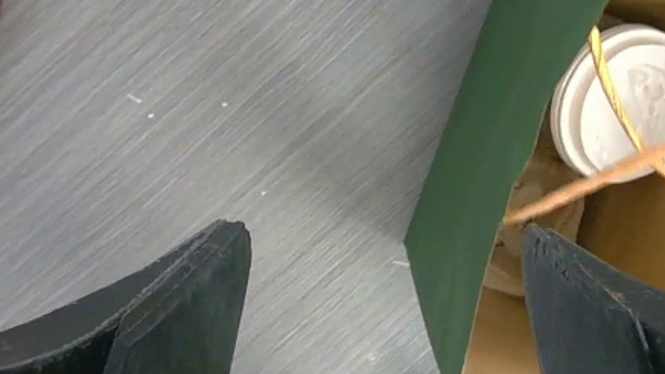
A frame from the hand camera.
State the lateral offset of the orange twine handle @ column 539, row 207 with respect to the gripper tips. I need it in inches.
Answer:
About 2.1 in right, I think.
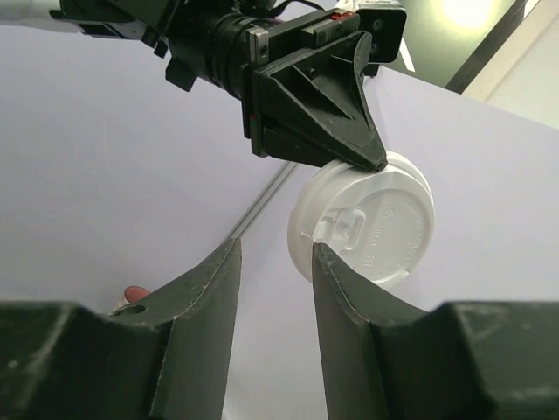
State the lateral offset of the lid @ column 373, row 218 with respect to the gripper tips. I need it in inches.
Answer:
About 2.0 in right, I think.
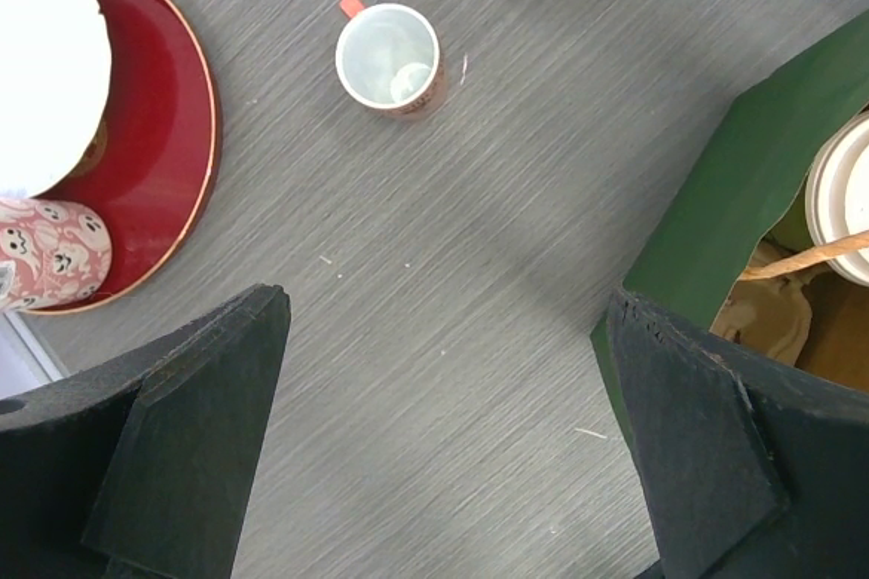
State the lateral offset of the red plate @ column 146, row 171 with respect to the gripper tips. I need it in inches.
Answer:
About 10.2 in left, I think.
